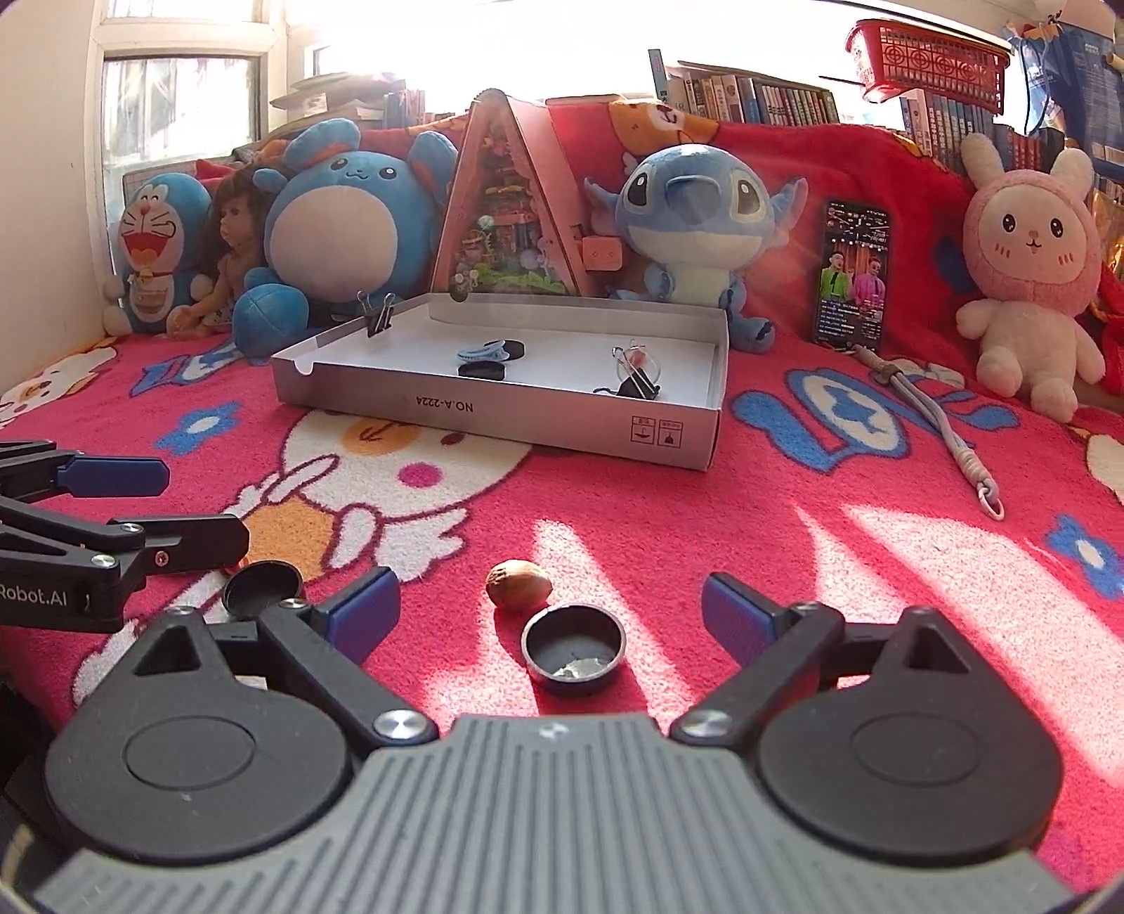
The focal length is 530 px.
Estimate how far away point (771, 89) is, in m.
0.469
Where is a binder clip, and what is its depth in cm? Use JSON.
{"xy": [636, 384], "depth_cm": 33.0}
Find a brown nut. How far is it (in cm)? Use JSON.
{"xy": [518, 584], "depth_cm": 17.8}
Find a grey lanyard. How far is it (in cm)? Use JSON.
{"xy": [935, 415], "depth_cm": 29.4}
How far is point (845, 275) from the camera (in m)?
0.451
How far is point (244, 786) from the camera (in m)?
0.039
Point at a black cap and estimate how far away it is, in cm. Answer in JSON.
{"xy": [573, 651], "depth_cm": 16.4}
